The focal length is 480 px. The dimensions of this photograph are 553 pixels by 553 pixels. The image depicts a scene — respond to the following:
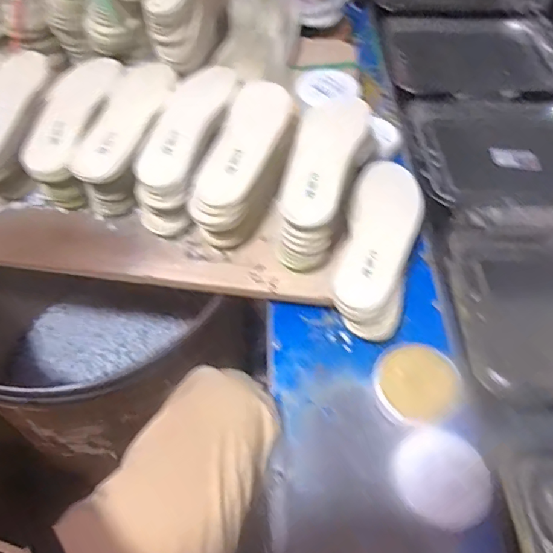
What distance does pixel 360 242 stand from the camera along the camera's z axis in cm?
63.5

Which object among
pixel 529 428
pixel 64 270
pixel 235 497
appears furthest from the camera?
pixel 64 270

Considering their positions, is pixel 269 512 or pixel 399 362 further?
pixel 399 362

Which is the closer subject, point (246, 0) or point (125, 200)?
point (125, 200)

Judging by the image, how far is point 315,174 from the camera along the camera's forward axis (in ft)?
2.053

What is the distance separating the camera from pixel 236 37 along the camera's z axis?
823mm

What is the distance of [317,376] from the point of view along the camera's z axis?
25.09 inches

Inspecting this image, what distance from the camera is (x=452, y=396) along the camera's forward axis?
594 mm

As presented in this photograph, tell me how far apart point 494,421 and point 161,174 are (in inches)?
19.90

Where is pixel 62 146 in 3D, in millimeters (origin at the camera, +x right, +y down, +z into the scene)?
(-292, -177, 643)

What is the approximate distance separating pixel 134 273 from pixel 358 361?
12.95 inches

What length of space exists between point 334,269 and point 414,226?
124 mm

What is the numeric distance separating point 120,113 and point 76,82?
4.30 inches

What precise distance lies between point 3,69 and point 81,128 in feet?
0.594

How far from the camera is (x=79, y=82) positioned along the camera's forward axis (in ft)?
2.316

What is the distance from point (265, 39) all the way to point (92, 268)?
0.489 metres

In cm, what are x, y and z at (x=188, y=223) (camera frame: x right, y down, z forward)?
(-12.2, -7.3, 65.8)

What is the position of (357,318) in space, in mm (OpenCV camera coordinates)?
(98, 51, 596)

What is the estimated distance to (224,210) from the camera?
23.22 inches

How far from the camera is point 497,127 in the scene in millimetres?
878

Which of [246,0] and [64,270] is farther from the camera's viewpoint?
[246,0]

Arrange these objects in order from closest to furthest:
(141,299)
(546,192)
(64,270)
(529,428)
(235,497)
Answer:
(235,497), (529,428), (64,270), (546,192), (141,299)

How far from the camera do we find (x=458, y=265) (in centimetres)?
67.2
